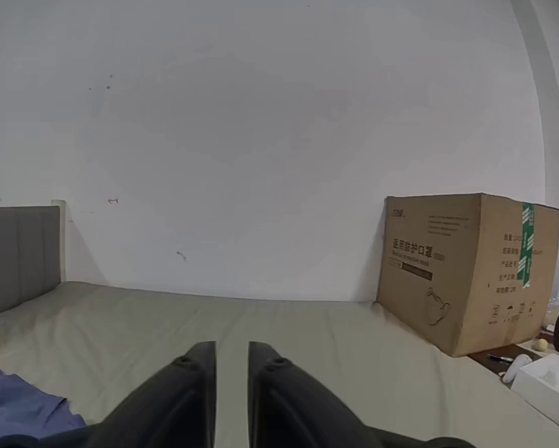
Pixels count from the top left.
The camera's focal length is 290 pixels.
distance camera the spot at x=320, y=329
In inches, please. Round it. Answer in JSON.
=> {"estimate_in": 37}
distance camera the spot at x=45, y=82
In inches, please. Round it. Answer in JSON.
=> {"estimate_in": 41}
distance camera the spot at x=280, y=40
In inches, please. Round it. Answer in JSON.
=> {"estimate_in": 47}
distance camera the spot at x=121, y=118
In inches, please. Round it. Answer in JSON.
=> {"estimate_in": 44}
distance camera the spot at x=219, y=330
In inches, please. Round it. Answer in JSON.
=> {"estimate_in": 34}
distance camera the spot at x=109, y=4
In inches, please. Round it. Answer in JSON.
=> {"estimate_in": 41}
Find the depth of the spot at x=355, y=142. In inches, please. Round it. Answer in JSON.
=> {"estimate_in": 51}
